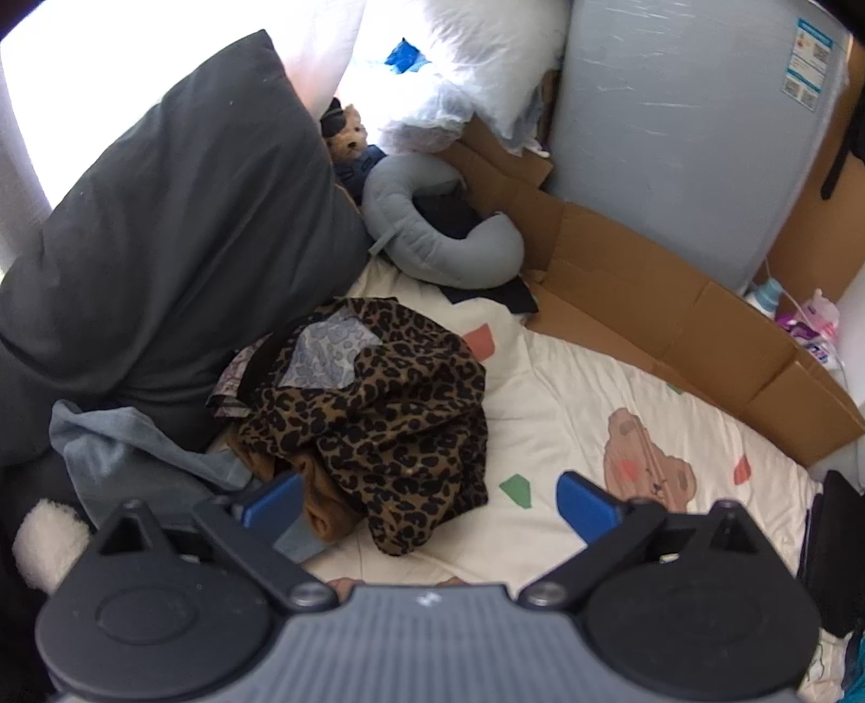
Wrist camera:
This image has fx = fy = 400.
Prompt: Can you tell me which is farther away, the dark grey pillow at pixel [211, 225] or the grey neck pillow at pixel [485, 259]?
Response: The grey neck pillow is the farther one.

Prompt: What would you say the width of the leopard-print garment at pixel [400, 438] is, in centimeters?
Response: roughly 34.9 cm

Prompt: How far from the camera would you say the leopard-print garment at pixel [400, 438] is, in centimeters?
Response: 44.5 cm.

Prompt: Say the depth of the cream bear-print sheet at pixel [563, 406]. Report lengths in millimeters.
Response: 616 mm.

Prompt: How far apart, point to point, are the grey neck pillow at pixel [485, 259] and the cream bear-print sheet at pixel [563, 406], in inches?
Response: Around 10.7 in, point to point.

